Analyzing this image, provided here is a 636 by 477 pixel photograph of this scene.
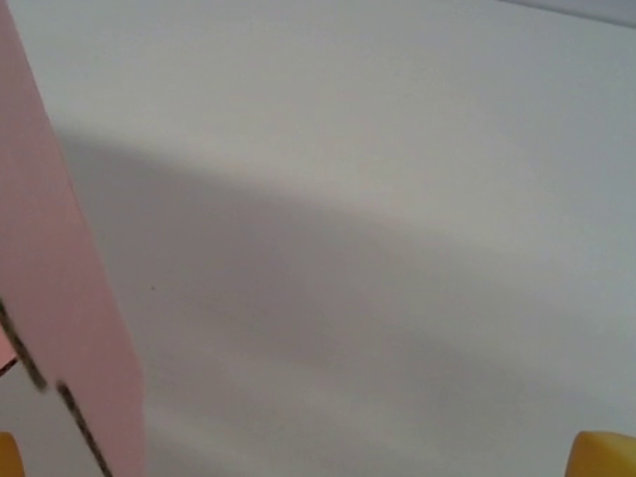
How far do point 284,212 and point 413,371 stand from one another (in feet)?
0.353

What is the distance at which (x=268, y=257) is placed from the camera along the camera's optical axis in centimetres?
26.9

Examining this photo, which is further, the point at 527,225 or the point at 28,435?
the point at 527,225

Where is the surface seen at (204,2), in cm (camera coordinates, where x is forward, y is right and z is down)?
(44.7, -9.4, -19.4)

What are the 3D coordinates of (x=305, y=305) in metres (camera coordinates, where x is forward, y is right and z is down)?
(0.250, -0.006, 0.030)

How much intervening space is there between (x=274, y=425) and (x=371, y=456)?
39mm

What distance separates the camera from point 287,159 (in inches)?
12.51

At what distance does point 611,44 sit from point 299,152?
26.7cm

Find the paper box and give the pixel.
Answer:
(27, 233)

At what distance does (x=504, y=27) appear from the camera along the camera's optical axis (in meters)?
0.431

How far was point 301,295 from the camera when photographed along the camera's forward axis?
9.98 inches

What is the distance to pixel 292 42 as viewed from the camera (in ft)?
1.334

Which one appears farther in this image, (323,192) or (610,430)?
(323,192)

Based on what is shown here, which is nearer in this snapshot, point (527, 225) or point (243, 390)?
point (243, 390)

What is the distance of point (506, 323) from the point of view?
24.7cm

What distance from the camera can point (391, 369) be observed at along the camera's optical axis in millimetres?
230

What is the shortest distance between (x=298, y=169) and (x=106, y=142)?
0.386 ft

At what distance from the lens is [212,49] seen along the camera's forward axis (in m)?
0.396
